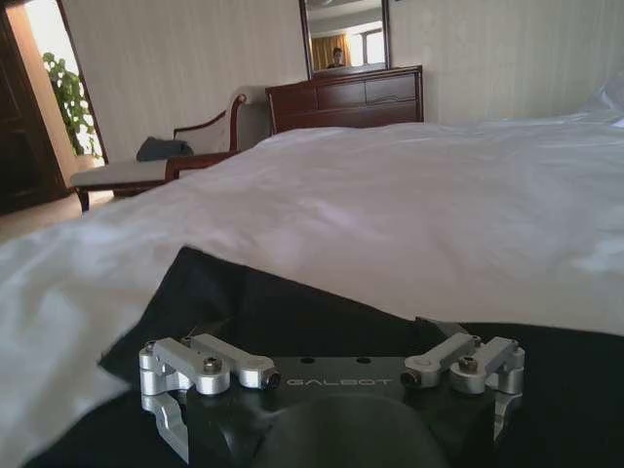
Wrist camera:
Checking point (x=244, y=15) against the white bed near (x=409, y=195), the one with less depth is the white bed near (x=409, y=195).
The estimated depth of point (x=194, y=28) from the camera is 336 cm.
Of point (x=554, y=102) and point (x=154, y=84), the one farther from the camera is point (x=154, y=84).
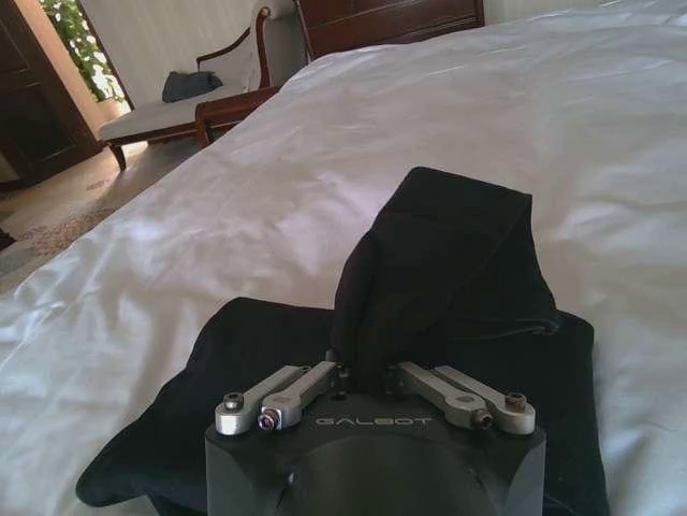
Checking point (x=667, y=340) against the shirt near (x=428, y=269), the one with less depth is the shirt near (x=428, y=269).
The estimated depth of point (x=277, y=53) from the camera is 282 cm.
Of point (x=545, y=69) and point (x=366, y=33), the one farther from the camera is point (x=366, y=33).
